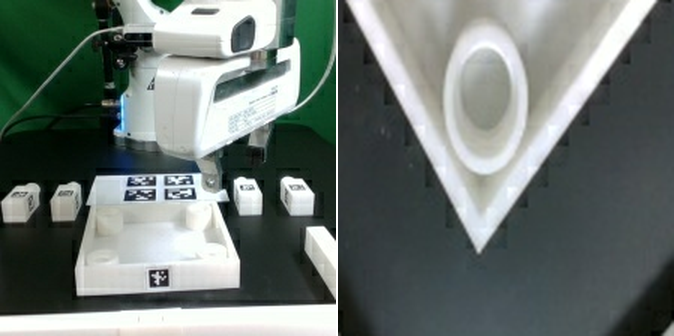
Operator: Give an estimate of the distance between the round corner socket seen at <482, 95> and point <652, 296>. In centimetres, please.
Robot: Around 10.1 centimeters, point to point.
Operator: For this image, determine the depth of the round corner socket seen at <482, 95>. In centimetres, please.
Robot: It's roughly 17.5 centimeters from the lens.
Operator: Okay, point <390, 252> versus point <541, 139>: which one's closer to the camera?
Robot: Point <541, 139> sits closer.
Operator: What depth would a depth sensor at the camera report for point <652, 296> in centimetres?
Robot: Approximately 20.1 centimeters.
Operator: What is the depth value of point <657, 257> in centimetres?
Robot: I'd say 19.9 centimeters.
